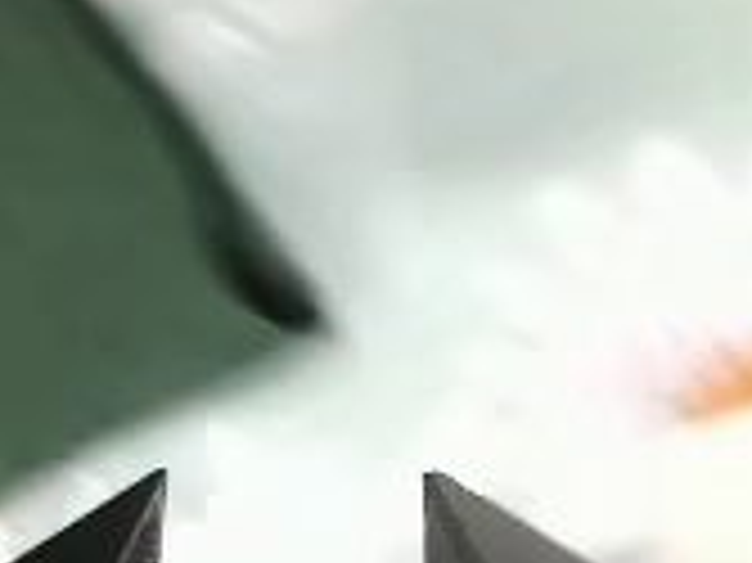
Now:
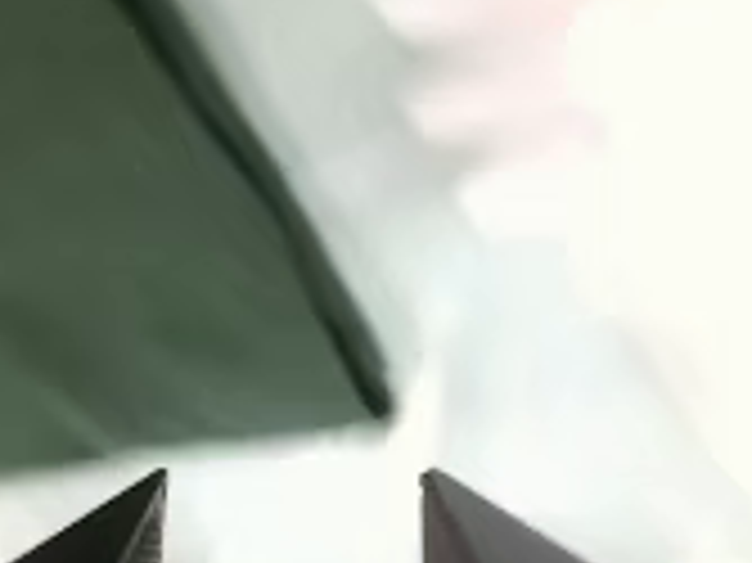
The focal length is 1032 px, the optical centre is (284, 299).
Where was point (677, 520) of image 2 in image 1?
out of view
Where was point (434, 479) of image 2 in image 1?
on the gripper
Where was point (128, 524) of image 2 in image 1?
on the gripper
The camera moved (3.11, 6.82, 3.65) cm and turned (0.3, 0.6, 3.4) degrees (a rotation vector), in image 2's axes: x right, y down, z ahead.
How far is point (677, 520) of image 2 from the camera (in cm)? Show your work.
Match in image 1: out of view, so can't triangulate
Estimated depth ≈ 22.6 cm
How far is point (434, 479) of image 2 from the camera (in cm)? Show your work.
Match in image 1: it moves with the camera, so can't triangulate
Estimated depth ≈ 19.0 cm
